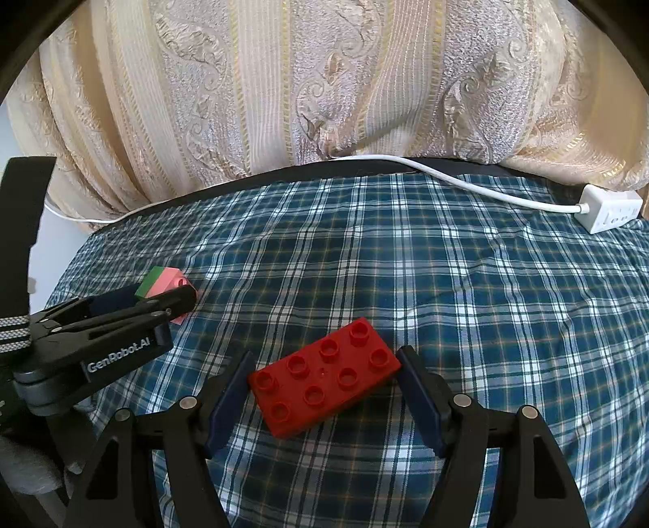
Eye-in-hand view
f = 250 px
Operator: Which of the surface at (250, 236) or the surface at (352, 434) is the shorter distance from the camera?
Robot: The surface at (352, 434)
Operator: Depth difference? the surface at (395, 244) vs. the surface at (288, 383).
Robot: 0.08 m
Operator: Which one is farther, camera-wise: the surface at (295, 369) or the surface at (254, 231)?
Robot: The surface at (254, 231)
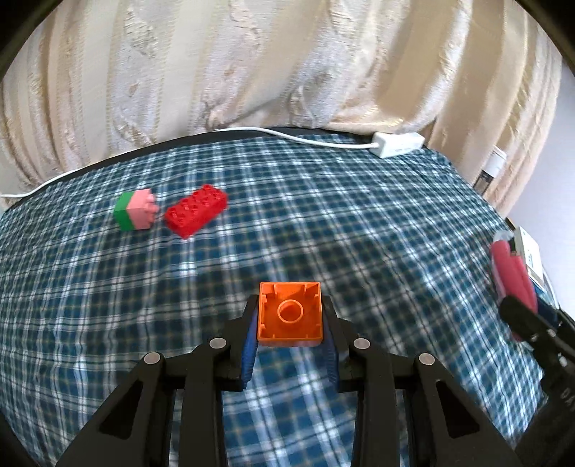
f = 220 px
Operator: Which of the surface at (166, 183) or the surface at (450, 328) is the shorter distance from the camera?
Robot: The surface at (450, 328)
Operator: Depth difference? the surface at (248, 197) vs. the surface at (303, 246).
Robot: 0.04 m
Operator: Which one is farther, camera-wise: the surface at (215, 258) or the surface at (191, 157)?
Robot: The surface at (191, 157)
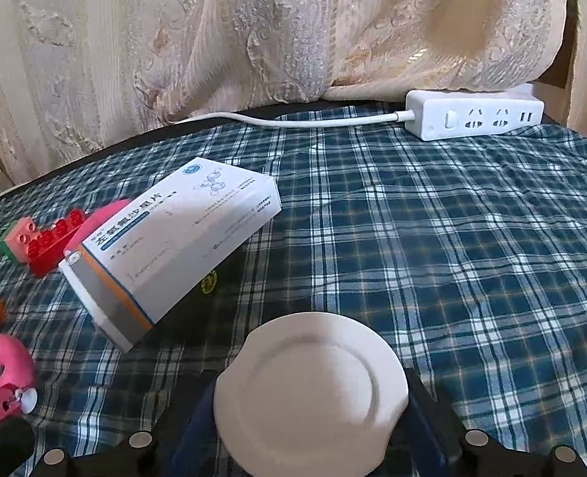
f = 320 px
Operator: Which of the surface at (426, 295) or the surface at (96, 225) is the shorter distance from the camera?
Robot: The surface at (426, 295)
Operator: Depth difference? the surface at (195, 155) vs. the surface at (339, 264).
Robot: 0.14 m
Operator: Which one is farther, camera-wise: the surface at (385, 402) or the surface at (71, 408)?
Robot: The surface at (71, 408)
